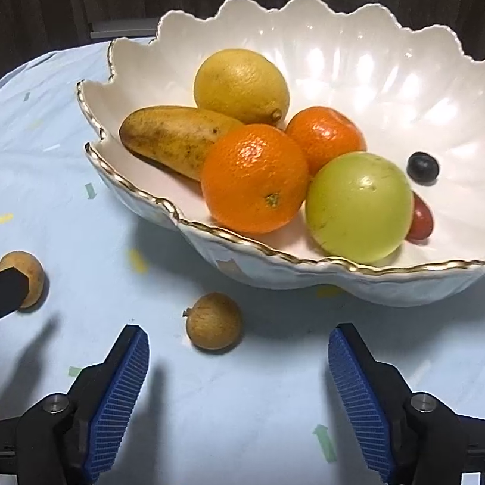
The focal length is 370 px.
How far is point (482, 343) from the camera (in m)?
0.138
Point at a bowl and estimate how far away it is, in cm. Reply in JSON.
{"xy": [412, 91], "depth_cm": 25.1}
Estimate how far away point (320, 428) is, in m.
0.123
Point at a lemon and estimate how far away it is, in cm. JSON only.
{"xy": [237, 83], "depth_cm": 19.1}
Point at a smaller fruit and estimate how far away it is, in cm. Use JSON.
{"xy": [214, 322], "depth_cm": 13.8}
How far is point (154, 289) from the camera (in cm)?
16.6
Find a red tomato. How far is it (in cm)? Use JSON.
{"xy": [422, 223], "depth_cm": 16.4}
